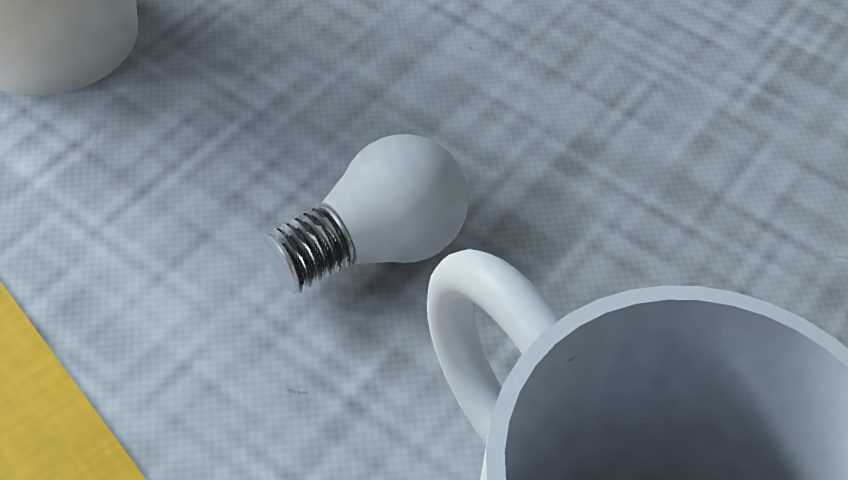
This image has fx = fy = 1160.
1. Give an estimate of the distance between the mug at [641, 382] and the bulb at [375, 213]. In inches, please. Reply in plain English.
About 3.2 in, straight-line.
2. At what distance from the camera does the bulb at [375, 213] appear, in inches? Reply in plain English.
Estimated at 11.0 in.
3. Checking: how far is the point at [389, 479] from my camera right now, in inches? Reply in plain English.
The camera is 10.5 in from the point at [389, 479].
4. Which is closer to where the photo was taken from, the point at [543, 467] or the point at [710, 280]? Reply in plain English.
Closer: the point at [543, 467]
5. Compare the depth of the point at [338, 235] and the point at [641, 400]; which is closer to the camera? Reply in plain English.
It's the point at [641, 400].
